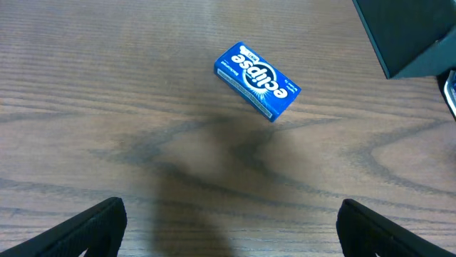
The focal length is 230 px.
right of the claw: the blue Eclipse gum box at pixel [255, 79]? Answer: yes
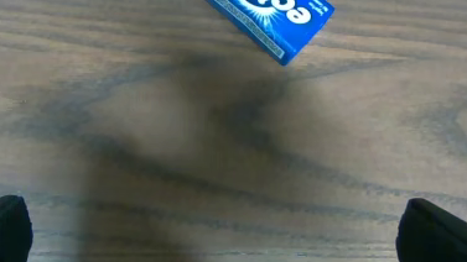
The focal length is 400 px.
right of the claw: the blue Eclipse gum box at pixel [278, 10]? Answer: yes
